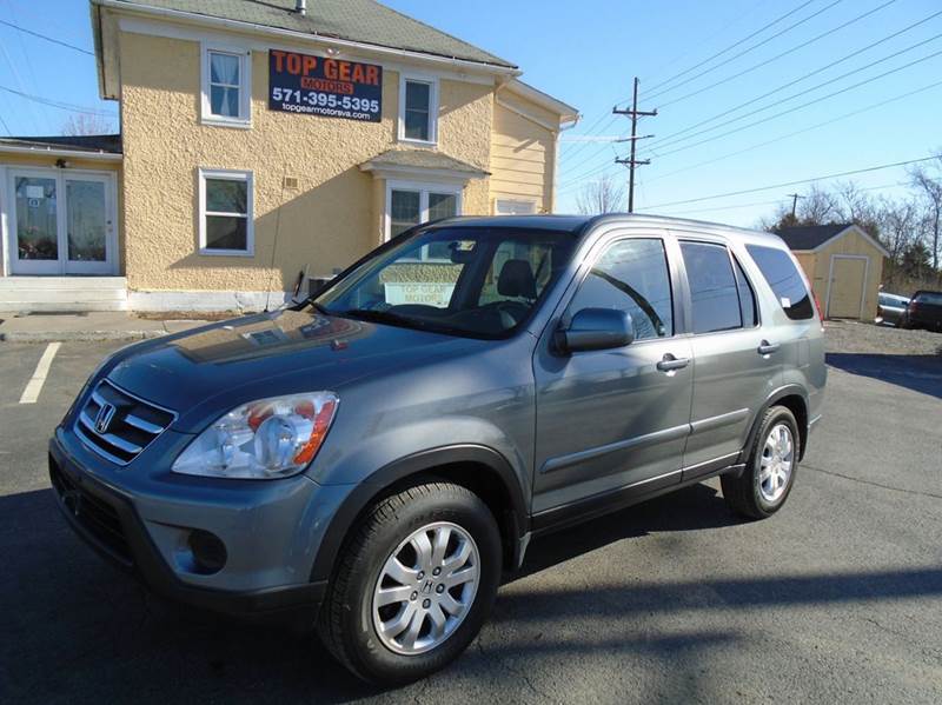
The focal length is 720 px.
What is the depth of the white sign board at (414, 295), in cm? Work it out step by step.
Opposite edges: (384, 294), (451, 295)
Actual size ~ 36.3 cm
Apparent size = sqrt((451 - 384)**2 + (295 - 294)**2) = 67 px
Depth = focal length * actual size / apparent size = 720 * 36.3 / 67 = 390.1 cm
